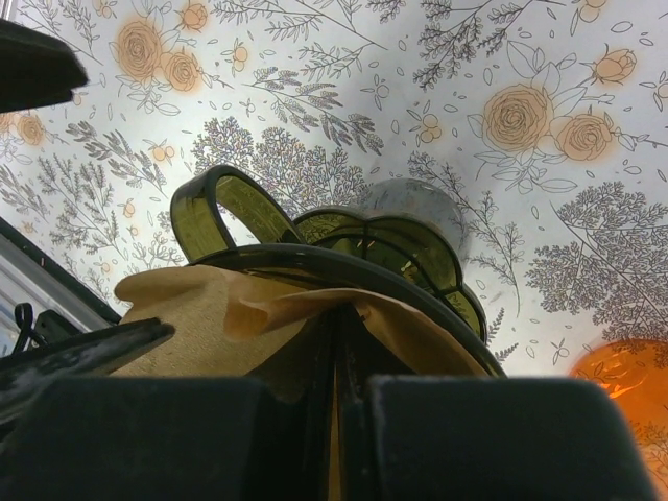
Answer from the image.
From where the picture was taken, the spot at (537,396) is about 3.2 centimeters away.
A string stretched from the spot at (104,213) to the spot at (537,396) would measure 40.6 centimeters.
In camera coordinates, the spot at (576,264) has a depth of 26.1 centimeters.
